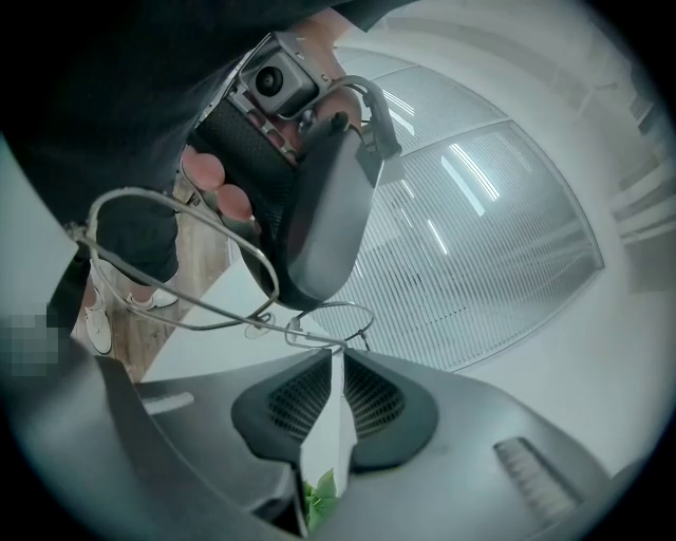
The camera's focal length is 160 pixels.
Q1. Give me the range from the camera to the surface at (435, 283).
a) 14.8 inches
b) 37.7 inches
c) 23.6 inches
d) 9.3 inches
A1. c

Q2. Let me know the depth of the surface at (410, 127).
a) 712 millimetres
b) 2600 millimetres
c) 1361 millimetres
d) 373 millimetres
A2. a

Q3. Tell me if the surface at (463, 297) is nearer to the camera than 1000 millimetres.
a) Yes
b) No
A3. a

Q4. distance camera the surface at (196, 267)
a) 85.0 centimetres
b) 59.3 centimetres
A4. a

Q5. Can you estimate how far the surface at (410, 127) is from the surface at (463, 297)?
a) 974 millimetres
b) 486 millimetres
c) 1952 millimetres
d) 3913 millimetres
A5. a

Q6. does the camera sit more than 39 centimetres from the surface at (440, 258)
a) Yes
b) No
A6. a

